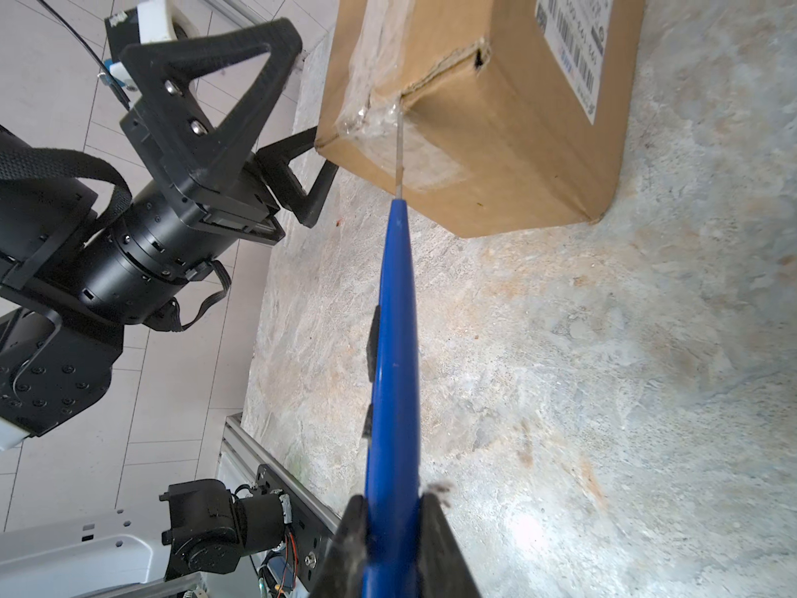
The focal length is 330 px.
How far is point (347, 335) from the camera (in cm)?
43.4
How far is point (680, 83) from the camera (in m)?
0.208
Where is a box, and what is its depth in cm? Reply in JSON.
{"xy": [508, 77], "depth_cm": 13.5}
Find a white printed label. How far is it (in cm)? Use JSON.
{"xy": [571, 21], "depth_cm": 16.4}
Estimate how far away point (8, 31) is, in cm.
48.4
